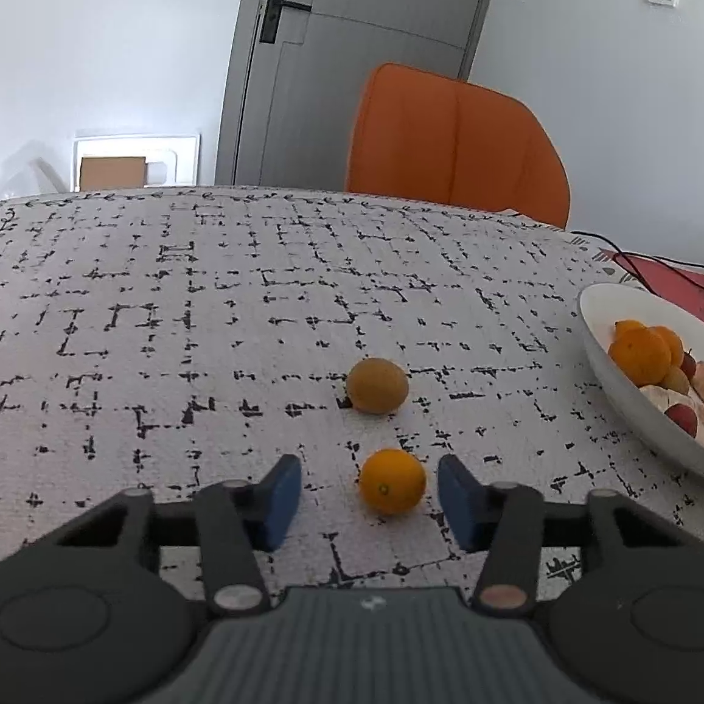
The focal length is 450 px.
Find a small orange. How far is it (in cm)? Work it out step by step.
Location: (392, 480)
Edges: (358, 482), (426, 482)
Span in the image = 426 - 358 = 68 px
Physical span ≈ 2.5 cm
Depth = focal length · physical span / span in the image = 450 · 2.5 / 68 = 16.5 cm
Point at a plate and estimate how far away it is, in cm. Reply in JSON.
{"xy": [619, 377], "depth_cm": 21.6}
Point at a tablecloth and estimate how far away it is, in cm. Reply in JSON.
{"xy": [132, 328], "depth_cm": 21.1}
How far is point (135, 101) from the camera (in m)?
1.212
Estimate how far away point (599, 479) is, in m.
0.202
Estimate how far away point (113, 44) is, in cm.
104.6
